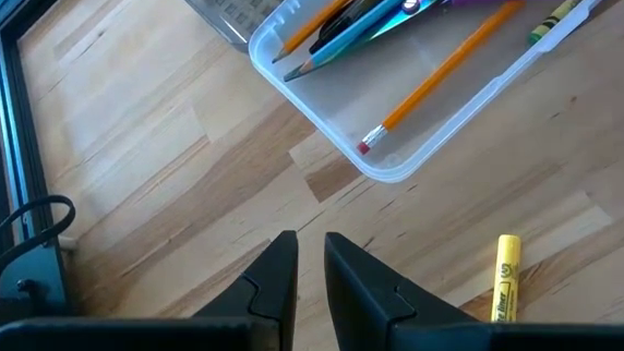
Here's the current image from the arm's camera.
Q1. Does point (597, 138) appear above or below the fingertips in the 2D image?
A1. Point (597, 138) appears above the fingertips in the 2D image.

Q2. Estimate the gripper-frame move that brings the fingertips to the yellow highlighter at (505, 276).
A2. In the gripper's frame, the offset from the fingertips to the yellow highlighter at (505, 276) is 95 mm right, 40 mm down and 46 mm forward.

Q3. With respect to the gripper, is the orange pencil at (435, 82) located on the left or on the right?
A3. With respect to the fingers, the orange pencil at (435, 82) is located on the right.

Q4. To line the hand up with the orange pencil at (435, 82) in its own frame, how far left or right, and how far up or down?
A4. The sideways and vertical offset from the gripper's axis to the orange pencil at (435, 82) is 79 mm right and 44 mm up.

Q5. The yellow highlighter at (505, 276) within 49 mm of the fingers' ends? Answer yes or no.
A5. no

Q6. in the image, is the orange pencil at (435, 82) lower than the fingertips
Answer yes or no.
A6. No.

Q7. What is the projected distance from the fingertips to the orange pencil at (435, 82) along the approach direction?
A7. In the pointing direction, the distance still to close between the jaws and the orange pencil at (435, 82) is 118 mm.

